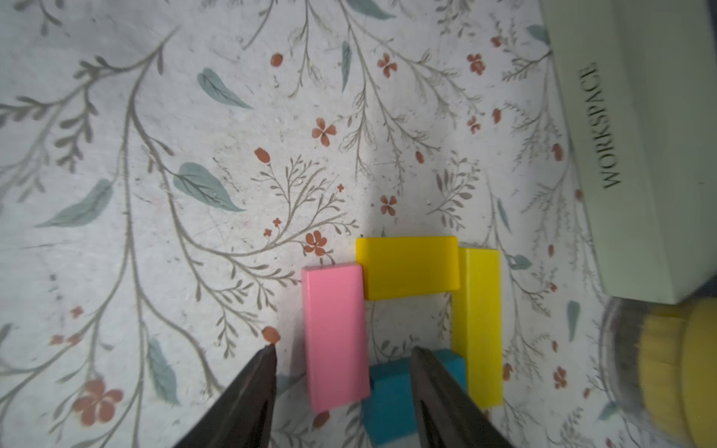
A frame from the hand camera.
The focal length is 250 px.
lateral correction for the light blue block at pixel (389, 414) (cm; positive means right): 2.0
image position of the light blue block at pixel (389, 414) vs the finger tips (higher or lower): lower
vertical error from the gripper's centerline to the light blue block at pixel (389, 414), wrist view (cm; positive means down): 5.2
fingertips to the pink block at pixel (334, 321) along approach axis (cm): 2.4
